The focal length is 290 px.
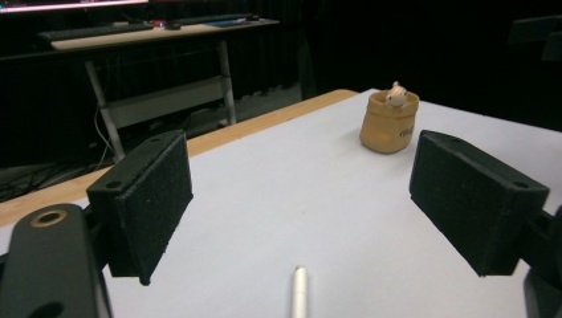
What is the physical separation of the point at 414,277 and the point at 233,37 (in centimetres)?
124.4

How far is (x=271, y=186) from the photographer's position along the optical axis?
378mm

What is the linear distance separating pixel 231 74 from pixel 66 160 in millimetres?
1342

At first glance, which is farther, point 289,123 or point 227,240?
point 289,123

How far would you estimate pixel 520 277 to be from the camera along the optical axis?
0.25 metres

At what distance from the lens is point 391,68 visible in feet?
3.04

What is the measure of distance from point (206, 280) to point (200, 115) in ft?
7.00

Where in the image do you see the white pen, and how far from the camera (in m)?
[300, 292], 0.240 m

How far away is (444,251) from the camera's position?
277mm

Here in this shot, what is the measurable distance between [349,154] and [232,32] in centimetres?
103.1

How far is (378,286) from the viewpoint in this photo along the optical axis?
0.25 m

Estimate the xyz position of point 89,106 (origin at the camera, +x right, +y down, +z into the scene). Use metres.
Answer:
(-1.030, -0.280, 1.542)

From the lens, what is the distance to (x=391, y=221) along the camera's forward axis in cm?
31.5

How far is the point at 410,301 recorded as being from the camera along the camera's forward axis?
9.19 inches

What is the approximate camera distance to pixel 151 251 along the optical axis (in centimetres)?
7.8

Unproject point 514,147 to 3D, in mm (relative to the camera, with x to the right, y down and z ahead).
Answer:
(369, -17, 447)

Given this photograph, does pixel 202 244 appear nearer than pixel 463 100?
Yes

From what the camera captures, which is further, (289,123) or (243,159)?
(289,123)
